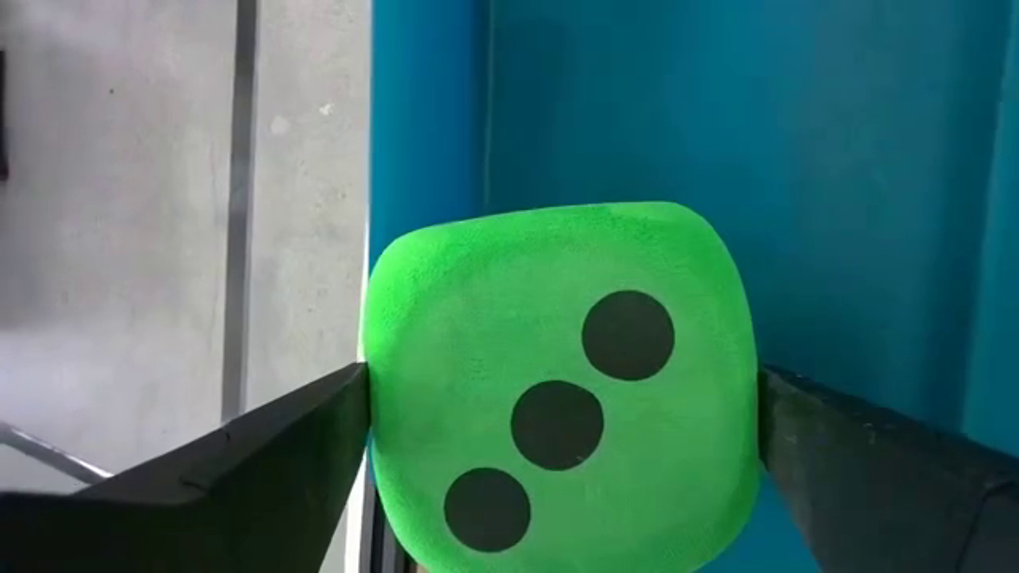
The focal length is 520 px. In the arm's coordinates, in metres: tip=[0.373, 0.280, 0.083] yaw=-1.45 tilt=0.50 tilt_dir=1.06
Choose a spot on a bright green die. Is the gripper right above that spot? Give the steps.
Bright green die: at (558, 416)
Spot straight below the gripper: (561, 380)
Gap right in the picture ~ 0.003 m
Gap up in the picture ~ -0.004 m
Picture right, in the arm's axes = (cos(yaw), sin(yaw)) = (cos(-1.45), sin(-1.45)) = (0.121, -0.993)
Picture up, in the arm's axes = (-sin(yaw), cos(yaw)) = (0.993, 0.121)
Move = gap right * picture right + gap up * picture up = 0.003 * (0.121, -0.993) + (-0.004) * (0.993, 0.121) = (-0.004, -0.003) m
New position = tip + move = (0.373, 0.280) + (-0.004, -0.003) = (0.369, 0.277) m
Length of the move = sqrt((-0.004)**2 + (-0.003)**2) = 0.005 m
Lined up (within 0.02 m)? 0.005 < 0.02, so yes
